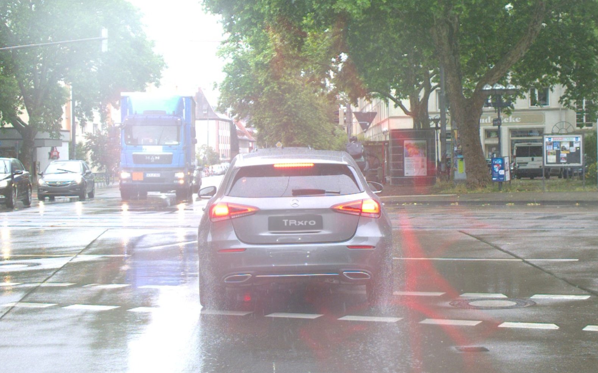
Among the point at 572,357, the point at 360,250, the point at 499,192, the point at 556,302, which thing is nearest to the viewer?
the point at 572,357

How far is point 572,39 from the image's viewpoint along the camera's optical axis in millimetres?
54745

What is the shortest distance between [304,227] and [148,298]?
1460 millimetres

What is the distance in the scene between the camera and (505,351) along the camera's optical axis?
9.49m

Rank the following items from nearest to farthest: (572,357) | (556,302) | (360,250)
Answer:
(572,357) → (360,250) → (556,302)

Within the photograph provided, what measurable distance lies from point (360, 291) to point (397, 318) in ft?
2.16

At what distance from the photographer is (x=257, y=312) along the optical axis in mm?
11096

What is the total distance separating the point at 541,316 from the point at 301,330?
207cm

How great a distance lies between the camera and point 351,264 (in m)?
11.0

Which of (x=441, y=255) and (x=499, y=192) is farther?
(x=499, y=192)

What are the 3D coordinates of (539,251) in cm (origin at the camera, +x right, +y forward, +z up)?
(324, 1755, -87)

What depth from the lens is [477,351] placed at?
9503 mm

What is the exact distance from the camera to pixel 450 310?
11.1m

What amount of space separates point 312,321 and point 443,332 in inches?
45.2

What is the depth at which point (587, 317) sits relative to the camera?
11.2 meters

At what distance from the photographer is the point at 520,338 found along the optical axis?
10105 millimetres

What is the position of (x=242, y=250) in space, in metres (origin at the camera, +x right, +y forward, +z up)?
(-0.48, 11.07, -0.55)

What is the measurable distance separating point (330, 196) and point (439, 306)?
51.3 inches

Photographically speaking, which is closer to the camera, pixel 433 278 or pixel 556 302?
pixel 433 278

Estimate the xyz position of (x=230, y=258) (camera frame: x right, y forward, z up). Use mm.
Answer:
(-586, 11075, -611)

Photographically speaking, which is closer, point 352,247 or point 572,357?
point 572,357

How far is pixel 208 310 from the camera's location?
36.1 feet

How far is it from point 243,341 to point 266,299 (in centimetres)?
44
